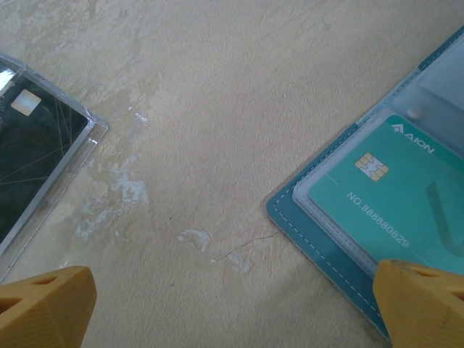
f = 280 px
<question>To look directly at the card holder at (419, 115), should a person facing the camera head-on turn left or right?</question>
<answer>Left.</answer>
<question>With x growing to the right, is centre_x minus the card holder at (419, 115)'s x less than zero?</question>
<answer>Yes.</answer>
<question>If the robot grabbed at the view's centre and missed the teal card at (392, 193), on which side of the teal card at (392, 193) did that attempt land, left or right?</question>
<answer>Left.</answer>
